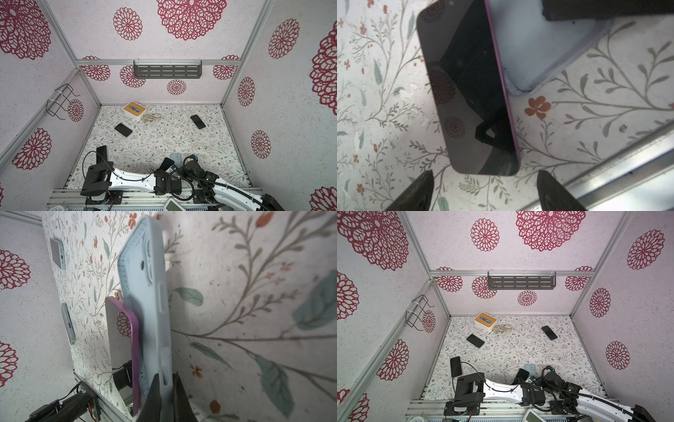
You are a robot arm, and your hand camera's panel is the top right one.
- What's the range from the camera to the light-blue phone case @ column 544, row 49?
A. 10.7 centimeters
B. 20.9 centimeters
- A.
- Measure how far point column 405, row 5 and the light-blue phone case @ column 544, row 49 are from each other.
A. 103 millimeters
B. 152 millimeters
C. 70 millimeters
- B.
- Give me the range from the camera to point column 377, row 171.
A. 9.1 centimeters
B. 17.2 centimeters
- B.
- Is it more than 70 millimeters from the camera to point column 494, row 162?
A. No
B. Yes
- B.
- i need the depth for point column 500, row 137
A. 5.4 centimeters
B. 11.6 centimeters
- B.
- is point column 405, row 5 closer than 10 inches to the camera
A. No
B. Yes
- B.
